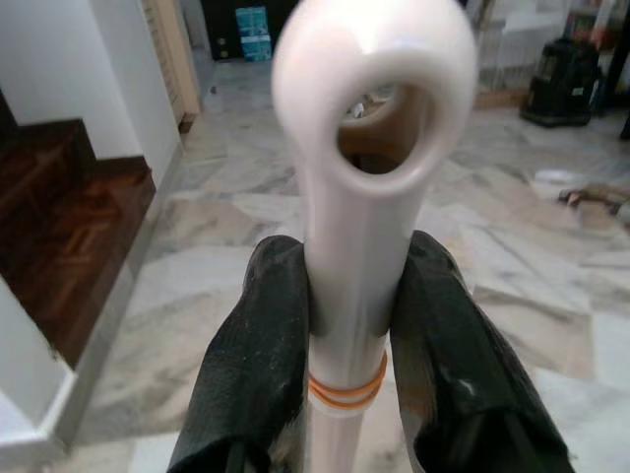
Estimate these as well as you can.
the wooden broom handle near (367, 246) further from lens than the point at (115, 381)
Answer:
No.
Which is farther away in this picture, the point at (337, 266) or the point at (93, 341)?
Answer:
The point at (93, 341).
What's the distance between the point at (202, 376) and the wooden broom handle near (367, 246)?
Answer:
3.6 centimetres.
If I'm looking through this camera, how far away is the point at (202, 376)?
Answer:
7.0 centimetres.
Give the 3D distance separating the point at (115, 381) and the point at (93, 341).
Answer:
11.3 centimetres.
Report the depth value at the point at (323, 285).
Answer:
8.1 centimetres.
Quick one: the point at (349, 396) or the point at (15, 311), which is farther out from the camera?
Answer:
The point at (15, 311).
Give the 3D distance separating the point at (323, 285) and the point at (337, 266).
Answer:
0.7 centimetres.
